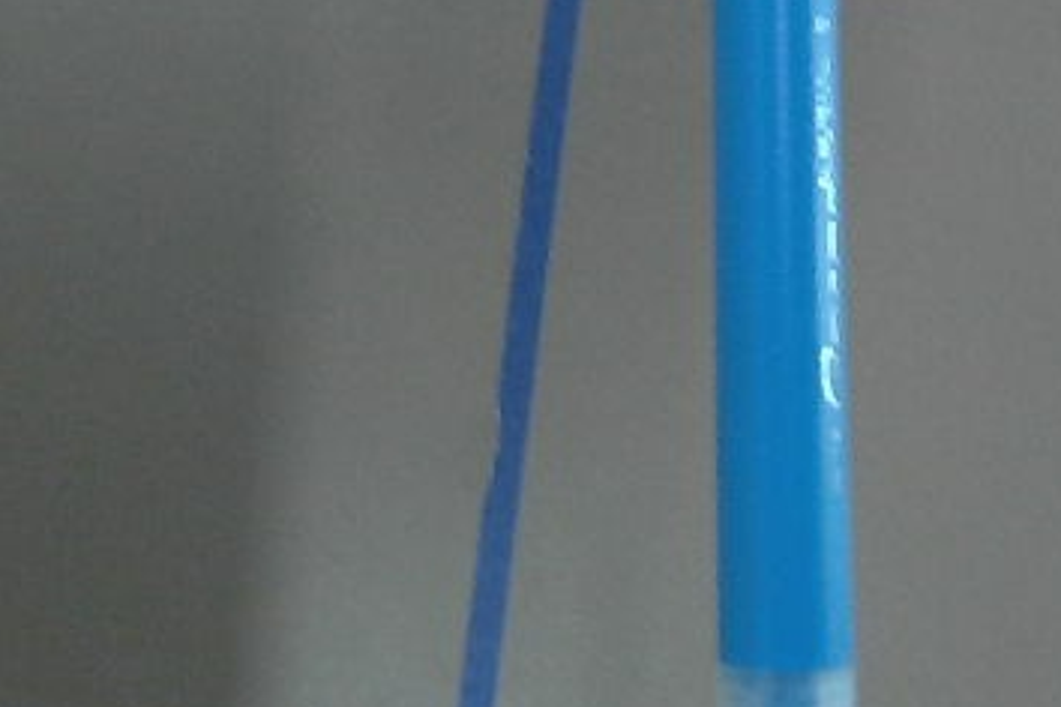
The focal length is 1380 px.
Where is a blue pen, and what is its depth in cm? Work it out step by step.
Position in the image: (783, 346)
Edges: (717, 381), (846, 377)
Size in pixels = sqrt((846 - 717)**2 + (381 - 377)**2) = 129 px
True size ~ 1.5 cm
Depth = focal length * true size / size in pixels = 1380 * 1.5 / 129 = 16.0 cm
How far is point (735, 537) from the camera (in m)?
0.153
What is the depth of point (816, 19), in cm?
16.3
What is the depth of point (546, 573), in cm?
39.6
